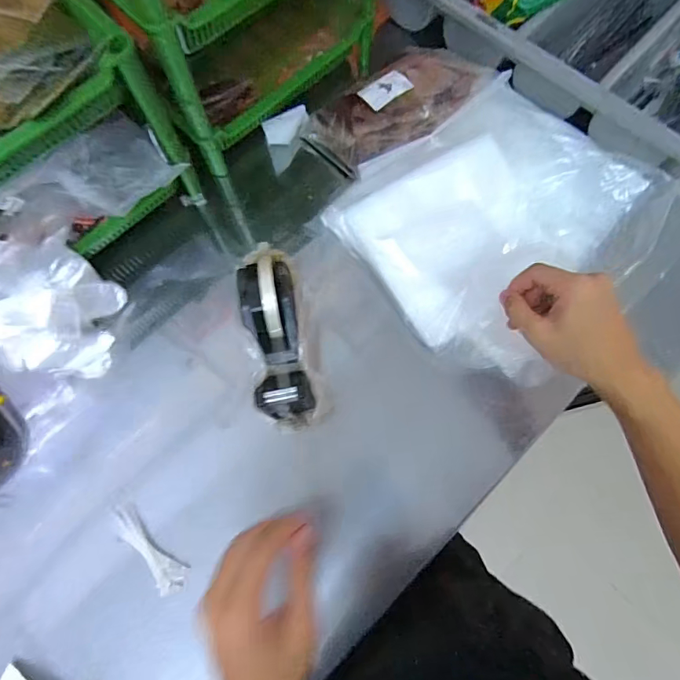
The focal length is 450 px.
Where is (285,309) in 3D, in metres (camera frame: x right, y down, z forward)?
(-0.056, -0.031, 0.463)

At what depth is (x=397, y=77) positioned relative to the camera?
553 millimetres

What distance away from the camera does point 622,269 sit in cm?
51.7

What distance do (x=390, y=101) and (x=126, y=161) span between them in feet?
1.019

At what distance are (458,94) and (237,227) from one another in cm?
34.8

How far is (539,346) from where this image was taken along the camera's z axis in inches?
15.20

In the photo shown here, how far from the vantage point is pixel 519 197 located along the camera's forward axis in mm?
543

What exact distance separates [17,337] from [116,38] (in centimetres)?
30.4

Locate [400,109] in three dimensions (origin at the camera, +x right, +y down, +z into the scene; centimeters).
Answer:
(7.2, -27.8, 54.3)

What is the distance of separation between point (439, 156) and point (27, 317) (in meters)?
0.491

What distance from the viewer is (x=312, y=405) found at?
0.465 m

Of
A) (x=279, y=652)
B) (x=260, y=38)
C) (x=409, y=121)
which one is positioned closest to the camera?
(x=279, y=652)

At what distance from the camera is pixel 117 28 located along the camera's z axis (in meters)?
0.392

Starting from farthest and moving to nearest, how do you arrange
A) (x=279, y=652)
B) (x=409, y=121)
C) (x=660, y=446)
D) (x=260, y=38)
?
(x=260, y=38) > (x=409, y=121) > (x=660, y=446) > (x=279, y=652)

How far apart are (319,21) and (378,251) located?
38.1 cm

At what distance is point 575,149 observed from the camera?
1.771 ft

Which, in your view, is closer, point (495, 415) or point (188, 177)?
point (188, 177)

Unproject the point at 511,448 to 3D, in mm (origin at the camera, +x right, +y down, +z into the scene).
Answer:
(245, 156, 644)

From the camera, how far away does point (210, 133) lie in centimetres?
53.0

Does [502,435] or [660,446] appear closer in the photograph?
[660,446]

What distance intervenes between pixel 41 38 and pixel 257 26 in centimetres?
33.0

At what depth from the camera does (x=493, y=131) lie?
0.546 meters

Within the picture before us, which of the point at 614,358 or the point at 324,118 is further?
the point at 324,118
